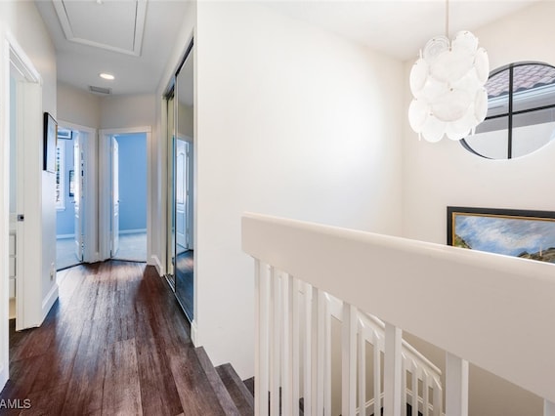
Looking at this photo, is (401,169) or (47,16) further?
(401,169)

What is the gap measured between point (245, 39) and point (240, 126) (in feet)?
2.23

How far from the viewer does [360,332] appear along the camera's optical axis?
2.48 feet

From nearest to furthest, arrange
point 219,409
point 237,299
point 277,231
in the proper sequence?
point 277,231
point 219,409
point 237,299

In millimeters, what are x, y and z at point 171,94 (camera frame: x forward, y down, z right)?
(3294, -1377, -1282)

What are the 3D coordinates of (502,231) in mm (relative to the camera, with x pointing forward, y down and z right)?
(2437, 213, 2006)

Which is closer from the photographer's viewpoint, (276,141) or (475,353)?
(475,353)

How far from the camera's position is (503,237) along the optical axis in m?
2.43

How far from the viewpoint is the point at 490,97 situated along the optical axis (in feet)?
8.61

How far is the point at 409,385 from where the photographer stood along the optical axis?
2579 mm

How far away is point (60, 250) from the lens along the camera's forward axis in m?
4.79

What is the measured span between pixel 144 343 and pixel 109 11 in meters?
2.71

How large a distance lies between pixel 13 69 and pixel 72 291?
2.20 m

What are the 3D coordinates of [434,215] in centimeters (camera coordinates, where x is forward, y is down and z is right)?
(298, 8, 171)

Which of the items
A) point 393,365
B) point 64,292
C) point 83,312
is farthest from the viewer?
point 64,292

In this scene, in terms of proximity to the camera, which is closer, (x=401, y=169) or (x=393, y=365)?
(x=393, y=365)

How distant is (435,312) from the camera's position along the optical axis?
34 cm

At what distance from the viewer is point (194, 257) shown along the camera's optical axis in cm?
205

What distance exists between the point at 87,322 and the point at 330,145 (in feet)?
8.75

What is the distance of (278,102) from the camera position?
7.50 feet

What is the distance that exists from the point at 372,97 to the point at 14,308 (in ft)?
13.6

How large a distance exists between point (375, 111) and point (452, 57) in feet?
4.98

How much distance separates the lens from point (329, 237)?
530mm
